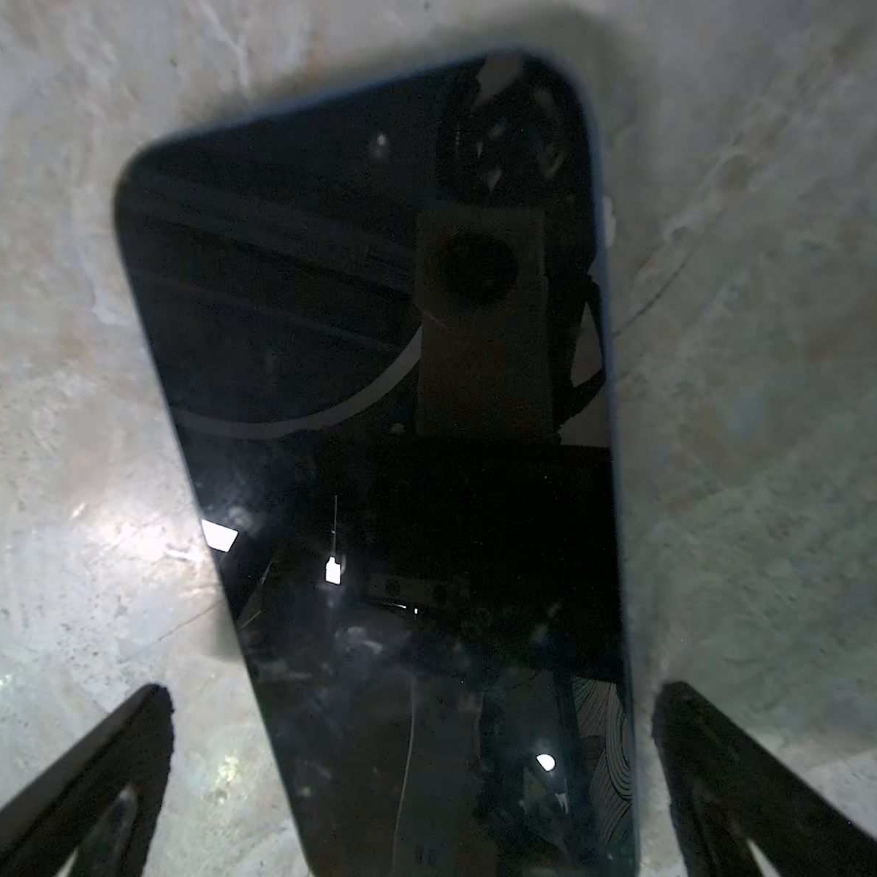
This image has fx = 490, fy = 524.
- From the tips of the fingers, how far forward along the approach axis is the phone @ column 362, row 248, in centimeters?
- 1.4 cm more.
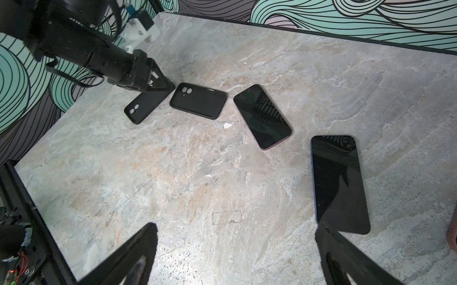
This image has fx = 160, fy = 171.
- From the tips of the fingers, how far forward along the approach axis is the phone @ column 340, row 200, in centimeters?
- 12.2 cm more.
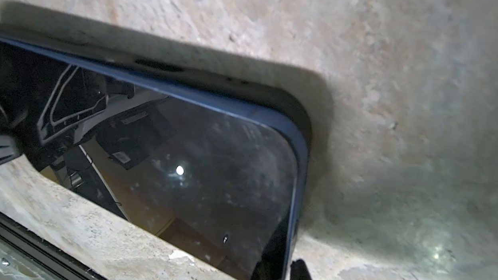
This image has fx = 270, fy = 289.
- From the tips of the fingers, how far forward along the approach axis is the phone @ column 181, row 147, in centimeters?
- 1.4 cm more.
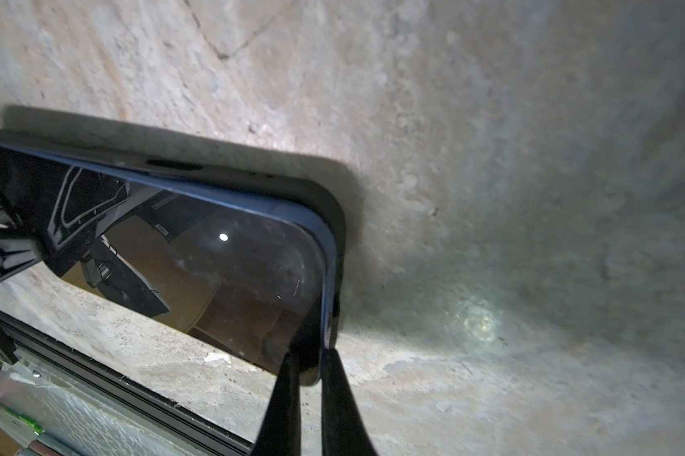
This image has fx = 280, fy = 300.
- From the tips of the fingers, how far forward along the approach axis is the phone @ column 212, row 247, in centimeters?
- 1.0 cm more.
